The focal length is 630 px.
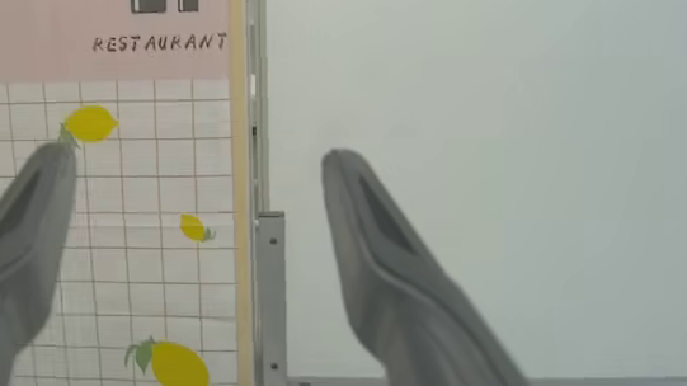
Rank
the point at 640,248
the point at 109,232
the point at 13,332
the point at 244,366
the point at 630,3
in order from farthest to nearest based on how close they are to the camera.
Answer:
the point at 640,248 → the point at 630,3 → the point at 244,366 → the point at 109,232 → the point at 13,332

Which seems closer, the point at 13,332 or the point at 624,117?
the point at 13,332

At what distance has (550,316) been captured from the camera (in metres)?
1.135

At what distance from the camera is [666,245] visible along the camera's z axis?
112.1cm

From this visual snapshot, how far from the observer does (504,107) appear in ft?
3.350

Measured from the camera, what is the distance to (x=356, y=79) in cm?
97.5

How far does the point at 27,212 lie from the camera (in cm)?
8.5

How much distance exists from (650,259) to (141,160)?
2.624 ft

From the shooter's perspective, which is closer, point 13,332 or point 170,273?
point 13,332

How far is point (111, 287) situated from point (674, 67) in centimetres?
87.3

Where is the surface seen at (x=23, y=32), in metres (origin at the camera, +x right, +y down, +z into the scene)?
(-0.404, -0.203, 0.727)

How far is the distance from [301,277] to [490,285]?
0.294 m

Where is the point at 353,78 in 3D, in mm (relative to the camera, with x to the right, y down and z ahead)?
(18, -174, 974)

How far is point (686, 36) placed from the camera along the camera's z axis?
3.365 ft

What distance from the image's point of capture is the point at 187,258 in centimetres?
84.4

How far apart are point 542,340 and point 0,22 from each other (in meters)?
0.962

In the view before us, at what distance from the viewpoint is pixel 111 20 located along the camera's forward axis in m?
0.739

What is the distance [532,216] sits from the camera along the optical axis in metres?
1.079

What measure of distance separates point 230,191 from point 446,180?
0.369 metres

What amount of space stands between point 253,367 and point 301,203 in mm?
259

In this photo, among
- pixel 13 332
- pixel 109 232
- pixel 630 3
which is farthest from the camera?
pixel 630 3

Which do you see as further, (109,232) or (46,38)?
(109,232)

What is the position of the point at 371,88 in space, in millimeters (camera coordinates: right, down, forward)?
(43, -160, 983)
